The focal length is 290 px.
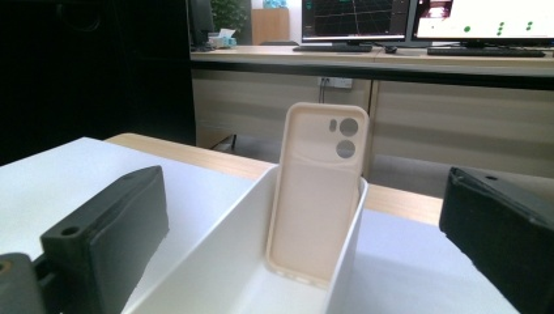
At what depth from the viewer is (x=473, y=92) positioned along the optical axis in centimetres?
120.6

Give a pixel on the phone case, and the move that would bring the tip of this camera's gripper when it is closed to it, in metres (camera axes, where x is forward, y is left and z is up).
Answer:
[319,196], offset (0.167, -0.033, -0.033)

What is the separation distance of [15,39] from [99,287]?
1572mm

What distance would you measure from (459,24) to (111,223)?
1.711 meters

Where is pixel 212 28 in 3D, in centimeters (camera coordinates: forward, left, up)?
(219.5, 49.8, 99.3)

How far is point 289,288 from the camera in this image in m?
0.268

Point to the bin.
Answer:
(229, 261)

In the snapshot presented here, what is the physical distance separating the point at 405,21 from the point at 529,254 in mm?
1689

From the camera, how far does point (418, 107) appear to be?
1.321m

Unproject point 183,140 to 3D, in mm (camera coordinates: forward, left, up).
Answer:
(1557, 510, 85)

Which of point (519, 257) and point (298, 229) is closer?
point (519, 257)

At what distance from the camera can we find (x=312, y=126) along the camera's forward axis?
0.929ft

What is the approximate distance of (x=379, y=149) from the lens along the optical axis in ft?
4.864

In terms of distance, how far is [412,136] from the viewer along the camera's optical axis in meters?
1.386

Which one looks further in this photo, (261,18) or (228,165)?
(261,18)

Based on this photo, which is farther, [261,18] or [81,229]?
[261,18]

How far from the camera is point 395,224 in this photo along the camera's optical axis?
34.5cm

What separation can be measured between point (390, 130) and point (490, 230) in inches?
56.93

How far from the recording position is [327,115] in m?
0.279
